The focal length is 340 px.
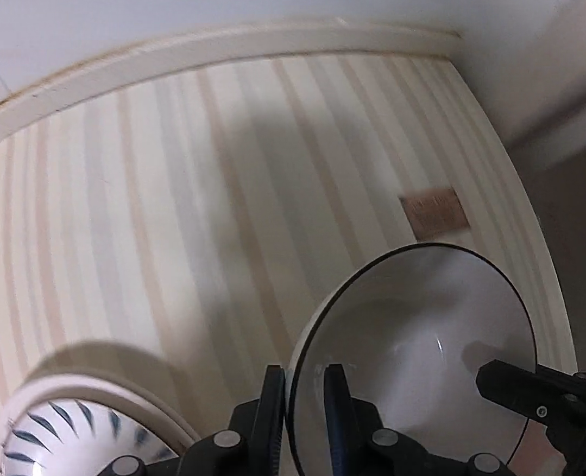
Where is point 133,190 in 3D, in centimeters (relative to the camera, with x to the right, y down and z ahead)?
(-13.4, -4.4, 26.0)

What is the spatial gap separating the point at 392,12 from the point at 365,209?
249 mm

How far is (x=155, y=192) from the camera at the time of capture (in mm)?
262

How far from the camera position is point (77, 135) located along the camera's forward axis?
10.45 inches

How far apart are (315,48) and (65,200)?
0.300 m

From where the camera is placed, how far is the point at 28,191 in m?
0.242

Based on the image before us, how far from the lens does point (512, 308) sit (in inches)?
4.34

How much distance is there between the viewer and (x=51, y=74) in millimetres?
236

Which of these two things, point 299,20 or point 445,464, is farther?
point 299,20

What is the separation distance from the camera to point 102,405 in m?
0.171

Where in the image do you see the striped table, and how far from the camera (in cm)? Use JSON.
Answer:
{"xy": [109, 217], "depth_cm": 24.9}

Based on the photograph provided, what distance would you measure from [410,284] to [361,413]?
0.064 m

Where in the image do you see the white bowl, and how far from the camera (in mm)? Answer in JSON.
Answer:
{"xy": [414, 353], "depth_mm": 130}

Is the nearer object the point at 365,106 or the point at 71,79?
the point at 71,79

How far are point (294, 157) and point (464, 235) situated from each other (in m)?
0.184

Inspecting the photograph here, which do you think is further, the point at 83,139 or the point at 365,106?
the point at 365,106

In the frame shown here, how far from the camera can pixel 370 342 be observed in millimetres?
131

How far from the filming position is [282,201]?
0.916 ft

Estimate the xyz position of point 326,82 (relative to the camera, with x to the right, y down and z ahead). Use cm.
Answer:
(3.5, -16.9, 33.1)
